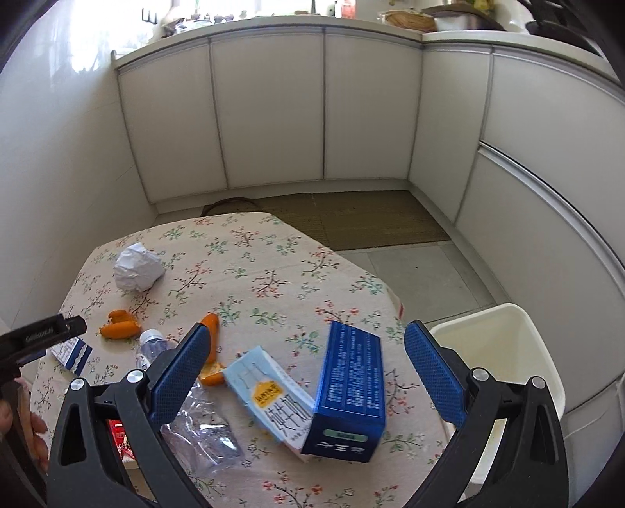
The range from the camera to the spot at (491,136) is 466 millimeters.
For the spot at (403,213) versus the spot at (506,190), the deeper object is the spot at (403,213).
Measured from the camera, the spot at (279,140) is 840 millimeters away.
Looking at the spot at (189,191) and the spot at (265,67), what sits nearer the lens is the spot at (265,67).
The spot at (202,92) is at a depth of 653 millimeters.
